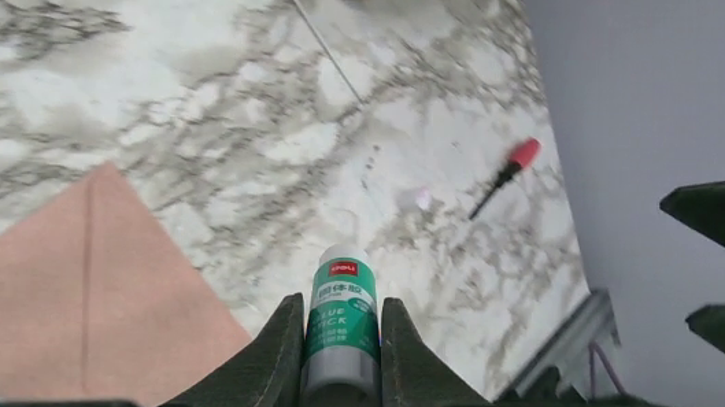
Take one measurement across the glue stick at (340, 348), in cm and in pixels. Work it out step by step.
Real span ≈ 1.4 cm
Endpoints: (304, 348), (378, 348)
Apparent span = 378 - 304 = 74 px
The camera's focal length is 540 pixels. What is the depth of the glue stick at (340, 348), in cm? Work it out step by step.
Depth = focal length · real span / apparent span = 540 · 1.4 / 74 = 10.2 cm
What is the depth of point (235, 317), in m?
0.33
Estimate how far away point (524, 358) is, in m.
0.60
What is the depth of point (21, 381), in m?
0.24
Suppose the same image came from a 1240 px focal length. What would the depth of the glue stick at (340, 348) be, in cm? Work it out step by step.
Depth = focal length · real span / apparent span = 1240 · 1.4 / 74 = 23.5 cm
